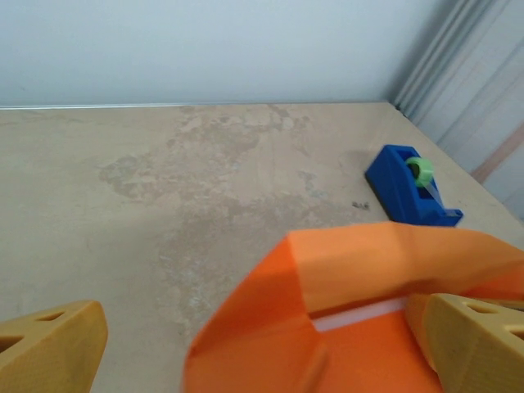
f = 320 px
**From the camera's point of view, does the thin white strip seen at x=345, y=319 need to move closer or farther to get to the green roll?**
farther

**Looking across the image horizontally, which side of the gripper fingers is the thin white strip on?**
right

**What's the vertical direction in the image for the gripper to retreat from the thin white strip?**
up

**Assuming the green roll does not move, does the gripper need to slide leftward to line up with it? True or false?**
False.

